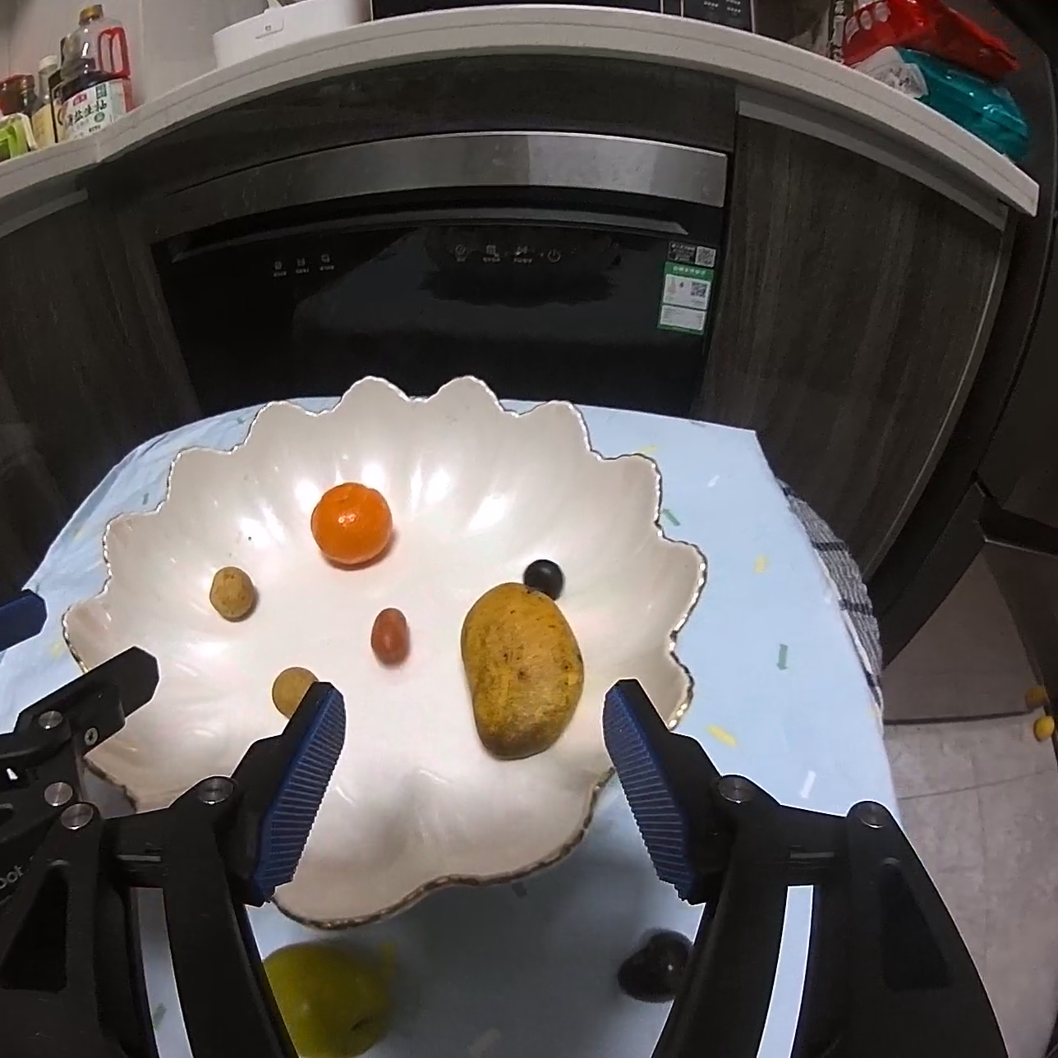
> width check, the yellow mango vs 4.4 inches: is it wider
No.
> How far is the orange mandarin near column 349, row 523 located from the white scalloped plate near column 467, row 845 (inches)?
6.6 inches.
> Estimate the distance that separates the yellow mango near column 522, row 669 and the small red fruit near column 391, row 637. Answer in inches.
2.6 inches.
